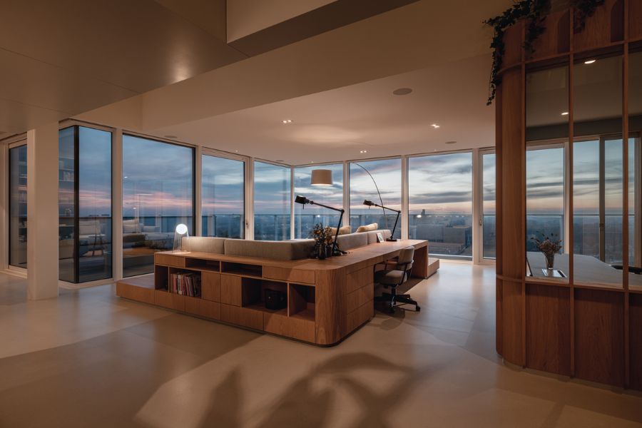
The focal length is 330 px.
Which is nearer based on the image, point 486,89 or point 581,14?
point 581,14

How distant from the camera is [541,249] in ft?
8.82

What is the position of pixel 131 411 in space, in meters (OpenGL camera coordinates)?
(-1.18, -1.24, -2.04)

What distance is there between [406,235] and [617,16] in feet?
20.0

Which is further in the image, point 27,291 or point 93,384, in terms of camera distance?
point 27,291

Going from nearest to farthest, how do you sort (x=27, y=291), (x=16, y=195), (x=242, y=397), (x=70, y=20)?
(x=70, y=20), (x=242, y=397), (x=27, y=291), (x=16, y=195)

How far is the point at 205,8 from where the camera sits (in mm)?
2033

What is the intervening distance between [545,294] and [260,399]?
226cm

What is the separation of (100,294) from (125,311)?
3.99ft

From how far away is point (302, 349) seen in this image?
2971 millimetres

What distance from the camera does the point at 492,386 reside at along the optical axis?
2.35m

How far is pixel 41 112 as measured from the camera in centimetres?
334

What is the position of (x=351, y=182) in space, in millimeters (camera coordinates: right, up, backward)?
(828, 867, -8914)

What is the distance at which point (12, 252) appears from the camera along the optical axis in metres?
6.73

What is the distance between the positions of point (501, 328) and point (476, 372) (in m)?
0.48

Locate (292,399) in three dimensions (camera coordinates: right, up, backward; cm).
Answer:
(-19, -123, -218)

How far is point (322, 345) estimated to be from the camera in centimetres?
301

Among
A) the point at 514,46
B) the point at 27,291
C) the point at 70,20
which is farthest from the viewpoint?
the point at 27,291

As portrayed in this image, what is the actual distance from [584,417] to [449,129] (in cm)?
455

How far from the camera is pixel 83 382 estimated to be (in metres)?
2.39

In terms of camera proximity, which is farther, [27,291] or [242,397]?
[27,291]

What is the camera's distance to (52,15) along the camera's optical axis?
173cm

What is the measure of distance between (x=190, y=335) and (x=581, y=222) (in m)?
3.59
